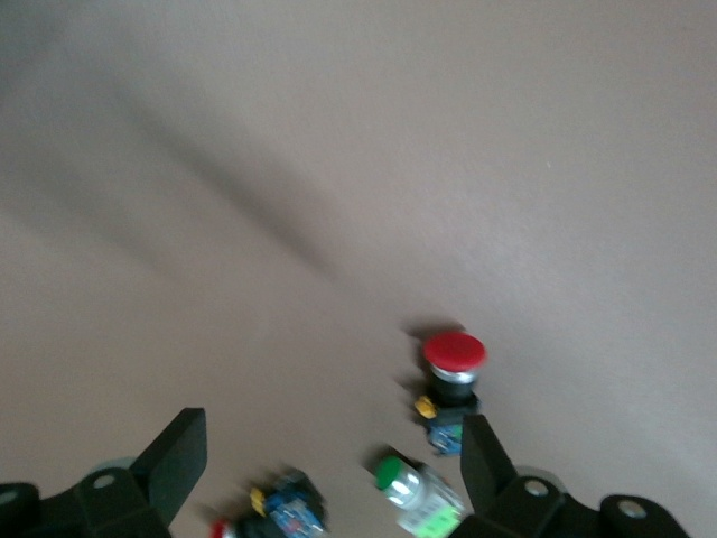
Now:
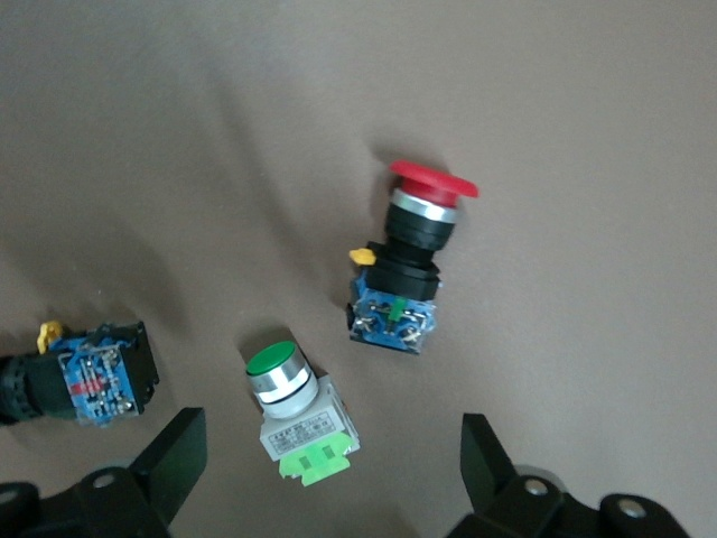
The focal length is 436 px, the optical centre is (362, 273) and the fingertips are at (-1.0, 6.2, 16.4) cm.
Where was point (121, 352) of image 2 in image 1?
[303, 501]
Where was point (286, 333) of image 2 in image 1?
[388, 448]
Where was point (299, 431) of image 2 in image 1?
[421, 514]
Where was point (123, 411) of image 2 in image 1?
[317, 534]
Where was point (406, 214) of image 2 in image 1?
[445, 382]
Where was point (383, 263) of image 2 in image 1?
[440, 412]
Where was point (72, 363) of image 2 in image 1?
[279, 516]
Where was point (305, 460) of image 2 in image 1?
[429, 526]
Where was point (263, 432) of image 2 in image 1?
[398, 518]
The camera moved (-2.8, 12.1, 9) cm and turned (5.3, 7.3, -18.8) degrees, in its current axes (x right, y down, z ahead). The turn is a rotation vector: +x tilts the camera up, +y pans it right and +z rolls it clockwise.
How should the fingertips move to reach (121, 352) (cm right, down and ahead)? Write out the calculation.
In image 1: (303, 501)
Lens distortion: small
With the camera's turn undone = (303, 501) rotated by (-5.3, -7.3, 18.8) degrees = (156, 520)
Disparity in y = 520 − 352 = 168 px
Pixels from centre = 520 − 273 = 247 px
Depth = (focal length × move down − pixels from centre × move ahead) ÷ disparity = (436 × 12.1 − 247 × 9) ÷ 168 = (5275.6 − 2223) ÷ 168 = 3052.6 ÷ 168 = 18.2 cm
Right of the camera = (x − centre x) × depth ÷ focal length = (121 − 362) × 18.2 ÷ 436 = -10.1 cm
Down from the camera = (y − centre y) × depth ÷ focal length = (352 − 273) × 18.2 ÷ 436 = 3.3 cm
From the fingertips = (right, down, depth) − fingertips = (-10.1, 3.3, 18.2) − (-1.0, 6.2, 16.4) = (-9.1, -2.9, 1.8) cm
If I closed now, would that point be between the fingertips? no
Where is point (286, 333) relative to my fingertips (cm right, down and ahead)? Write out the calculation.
In image 1: (388, 448)
Lens distortion: small
With the camera's turn undone = (388, 448) rotated by (-5.3, -7.3, 18.8) degrees = (266, 488)
Disparity in y = 488 − 333 = 155 px
Pixels from centre = 488 − 273 = 215 px
Depth = (focal length × move down − pixels from centre × move ahead) ÷ disparity = (436 × 12.1 − 215 × 9) ÷ 155 = (5275.6 − 1935) ÷ 155 = 3340.6 ÷ 155 = 21.6 cm
Right of the camera = (x − centre x) × depth ÷ focal length = (286 − 362) × 21.6 ÷ 436 = -3.8 cm
Down from the camera = (y − centre y) × depth ÷ focal length = (333 − 273) × 21.6 ÷ 436 = 3.0 cm
From the fingertips = (right, down, depth) − fingertips = (-3.8, 3.0, 21.6) − (-1.0, 6.2, 16.4) = (-2.8, -3.2, 5.2) cm
If I closed now, would that point be between the fingertips? no
